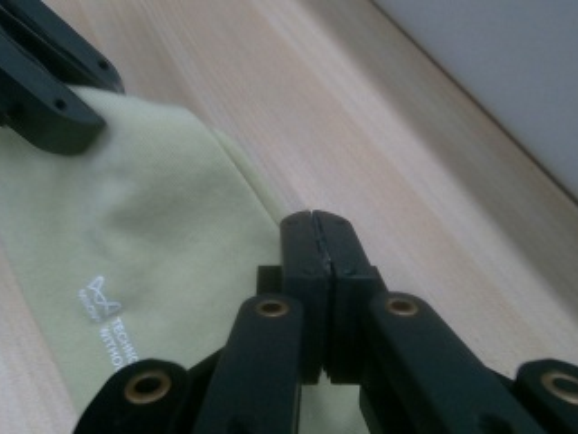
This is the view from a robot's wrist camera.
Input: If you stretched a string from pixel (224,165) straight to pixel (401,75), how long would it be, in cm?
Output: about 11 cm
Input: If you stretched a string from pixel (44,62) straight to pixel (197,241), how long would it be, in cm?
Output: about 7 cm
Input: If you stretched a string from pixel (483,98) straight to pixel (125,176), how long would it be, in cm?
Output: about 14 cm
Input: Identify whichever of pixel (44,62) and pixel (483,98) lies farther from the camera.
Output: pixel (483,98)
